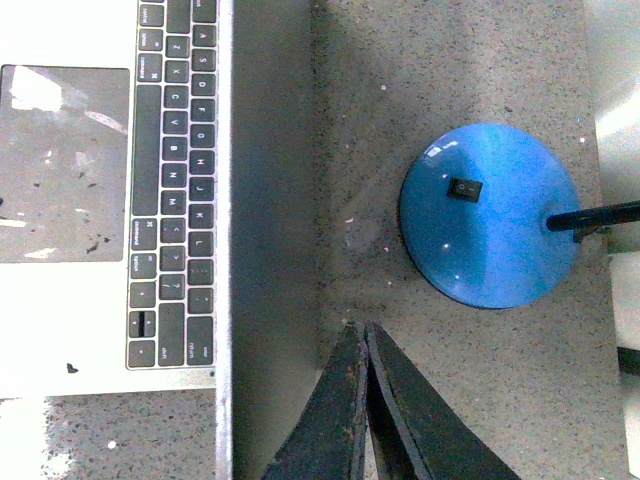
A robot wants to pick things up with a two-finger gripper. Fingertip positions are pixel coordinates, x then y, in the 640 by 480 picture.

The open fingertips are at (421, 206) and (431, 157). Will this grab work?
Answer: No

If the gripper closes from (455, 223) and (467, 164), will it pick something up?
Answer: Yes

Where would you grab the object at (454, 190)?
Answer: [[452, 216], [465, 168]]

